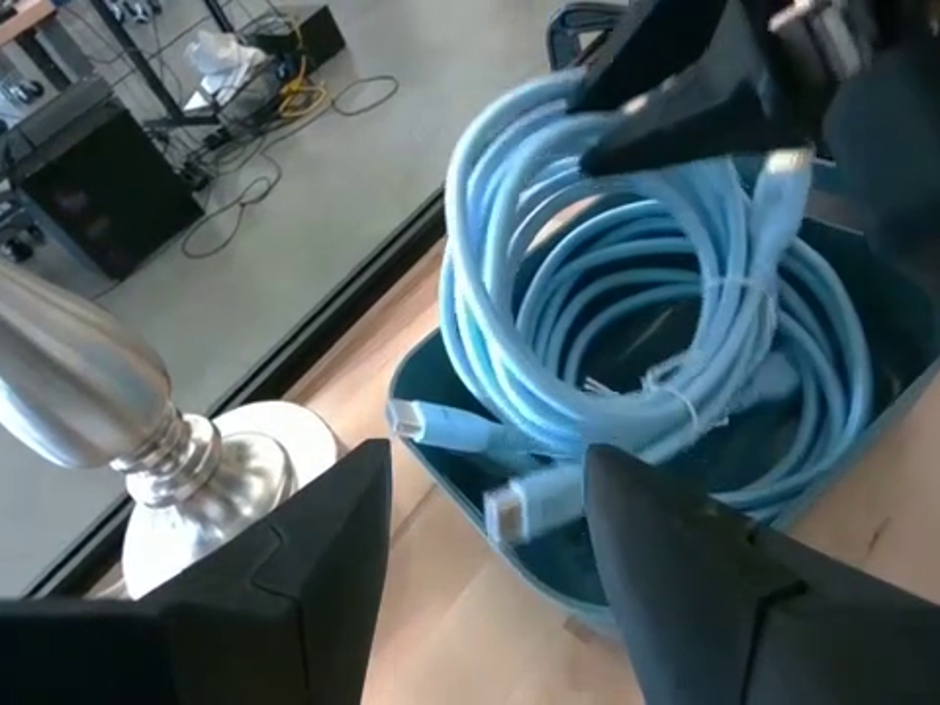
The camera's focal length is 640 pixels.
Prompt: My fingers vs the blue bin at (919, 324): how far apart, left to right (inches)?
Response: right by 7.3

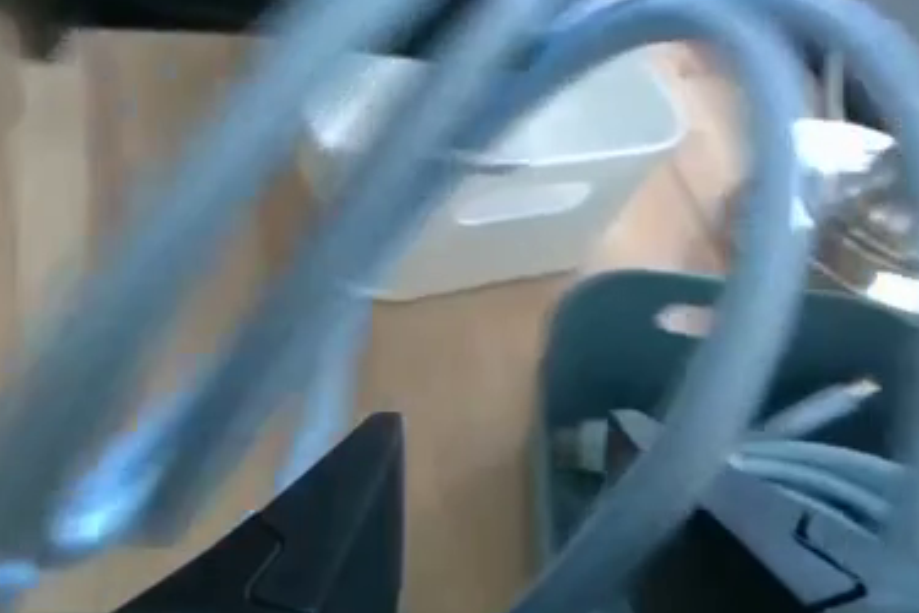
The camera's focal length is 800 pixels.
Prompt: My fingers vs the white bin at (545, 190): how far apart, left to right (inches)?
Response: right by 1.0

